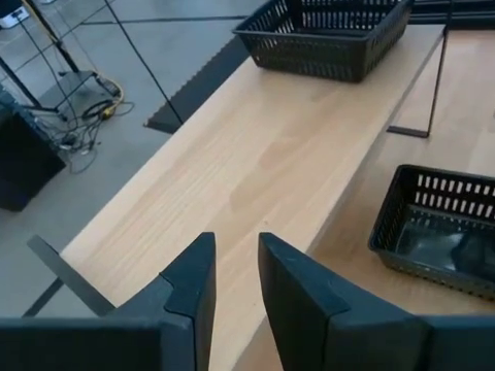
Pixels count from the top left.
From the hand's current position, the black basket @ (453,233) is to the right.
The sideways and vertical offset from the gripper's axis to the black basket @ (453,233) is 24.6 cm right and 10.6 cm down.
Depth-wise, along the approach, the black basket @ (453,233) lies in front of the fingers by 21.2 cm.
